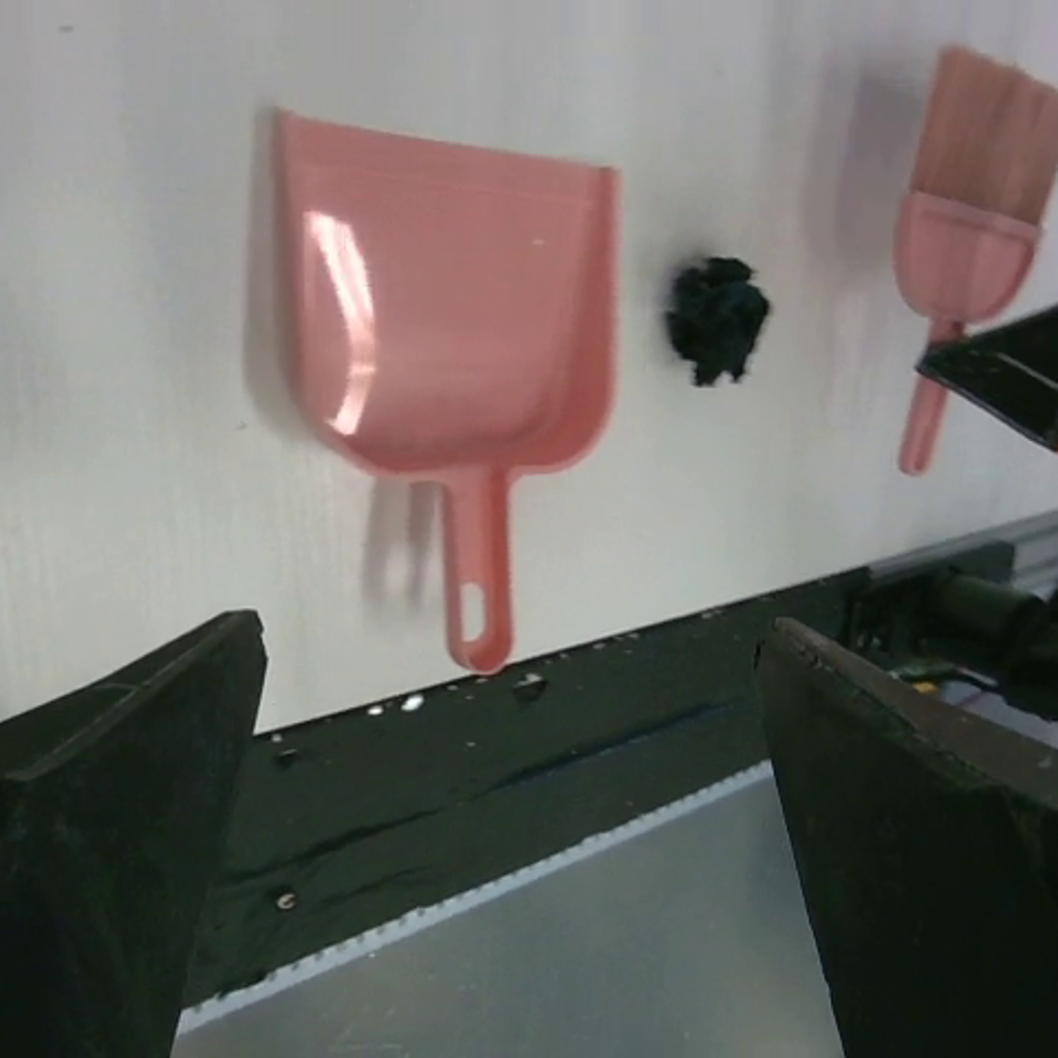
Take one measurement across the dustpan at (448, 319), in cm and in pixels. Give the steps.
Real span ≈ 19.3 cm
Edges: (448, 144), (448, 644)
Apparent span = 644 − 144 = 500 px
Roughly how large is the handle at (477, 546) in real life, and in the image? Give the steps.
Real span ≈ 7.9 cm
Edges: (475, 472), (481, 671)
Apparent span = √((481 − 475)² + (671 − 472)²) = 199 px
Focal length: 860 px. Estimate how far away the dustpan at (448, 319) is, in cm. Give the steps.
Distance = focal length × real span / apparent span = 860 × 19.3 / 500 = 33.2 cm
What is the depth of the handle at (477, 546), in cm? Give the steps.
Distance = focal length × real span / apparent span = 860 × 7.9 / 199 = 34.1 cm
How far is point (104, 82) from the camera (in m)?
0.260
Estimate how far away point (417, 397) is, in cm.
34.7
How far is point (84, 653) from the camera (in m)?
0.302
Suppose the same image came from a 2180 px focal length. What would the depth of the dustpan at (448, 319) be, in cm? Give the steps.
Distance = focal length × real span / apparent span = 2180 × 19.3 / 500 = 84.1 cm
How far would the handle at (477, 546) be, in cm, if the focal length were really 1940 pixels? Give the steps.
Distance = focal length × real span / apparent span = 1940 × 7.9 / 199 = 77.0 cm
